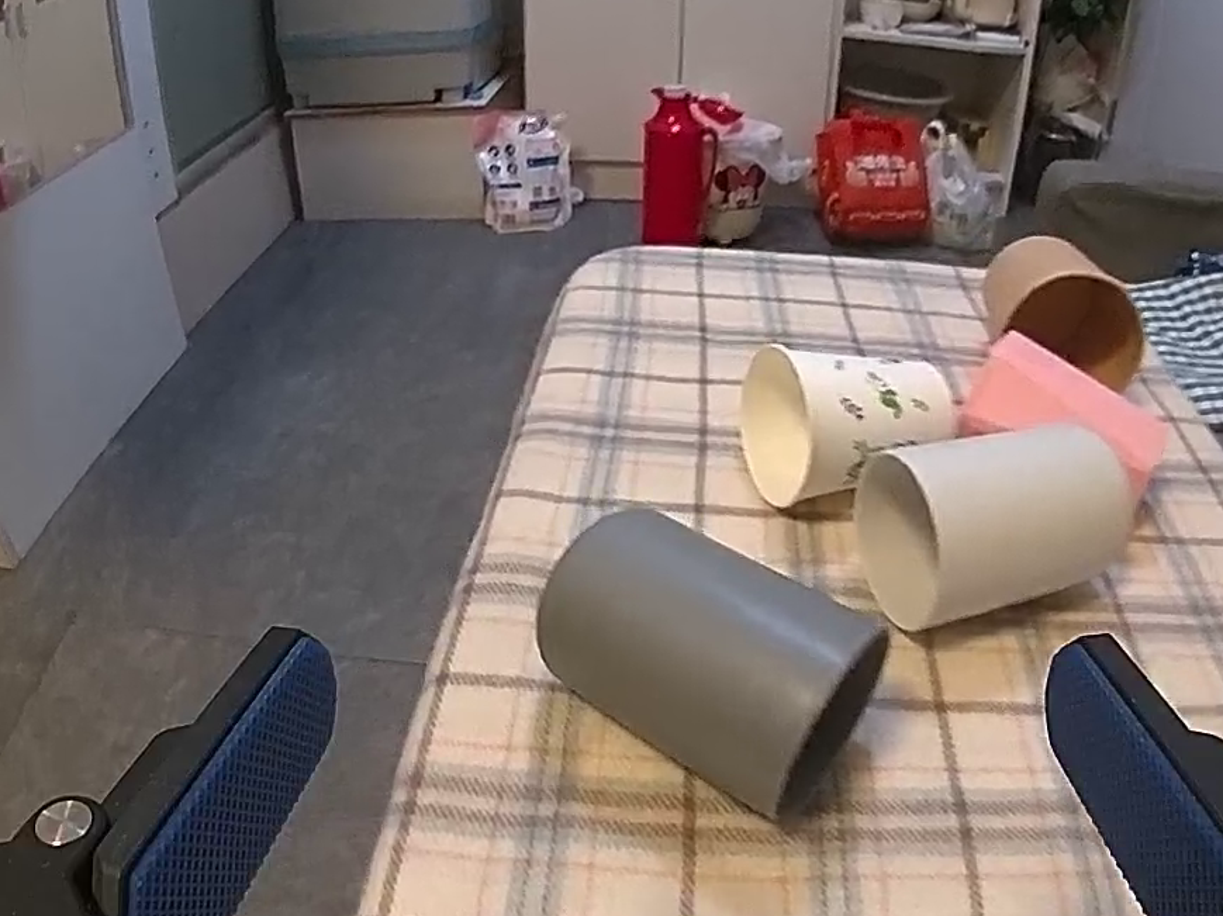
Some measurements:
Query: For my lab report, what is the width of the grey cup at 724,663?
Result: 6.6 centimetres
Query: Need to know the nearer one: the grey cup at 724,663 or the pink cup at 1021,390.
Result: The grey cup
